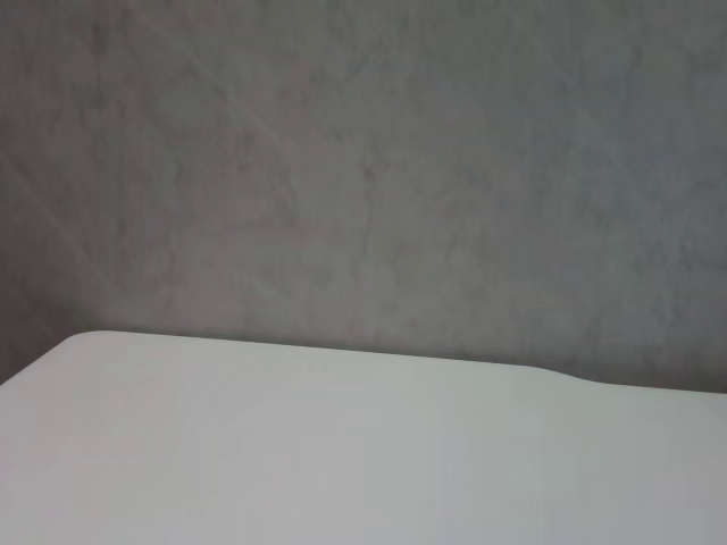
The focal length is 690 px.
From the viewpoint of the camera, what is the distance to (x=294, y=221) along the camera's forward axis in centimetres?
57.0

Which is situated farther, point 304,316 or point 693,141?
point 304,316

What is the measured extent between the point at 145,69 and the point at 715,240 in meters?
0.463

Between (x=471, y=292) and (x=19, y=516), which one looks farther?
(x=471, y=292)

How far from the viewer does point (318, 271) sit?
581 mm

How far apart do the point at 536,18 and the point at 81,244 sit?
0.409 metres

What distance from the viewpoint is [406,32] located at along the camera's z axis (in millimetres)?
521

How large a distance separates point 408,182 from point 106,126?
0.248m

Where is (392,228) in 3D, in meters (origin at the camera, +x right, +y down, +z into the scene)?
(0.030, -0.038, 0.564)

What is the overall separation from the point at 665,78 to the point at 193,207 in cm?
37.8

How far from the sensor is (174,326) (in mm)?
609

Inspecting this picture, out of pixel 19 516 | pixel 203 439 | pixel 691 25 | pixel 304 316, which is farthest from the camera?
pixel 304 316

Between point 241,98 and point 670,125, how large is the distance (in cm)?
32.7

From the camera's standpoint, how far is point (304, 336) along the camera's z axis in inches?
23.64

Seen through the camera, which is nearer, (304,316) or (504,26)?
(504,26)

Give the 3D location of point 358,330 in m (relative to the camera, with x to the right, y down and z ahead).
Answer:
(0.002, 0.048, 0.594)

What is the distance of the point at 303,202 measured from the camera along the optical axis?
0.565 metres

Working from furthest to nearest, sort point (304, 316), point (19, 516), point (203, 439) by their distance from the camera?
point (304, 316)
point (203, 439)
point (19, 516)

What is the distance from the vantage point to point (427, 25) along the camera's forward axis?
51.9 cm

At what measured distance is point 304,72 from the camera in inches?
21.09

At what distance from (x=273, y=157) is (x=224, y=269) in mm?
106

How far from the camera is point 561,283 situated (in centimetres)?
56.3

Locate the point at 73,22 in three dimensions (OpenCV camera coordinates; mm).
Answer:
(-220, -197, 543)
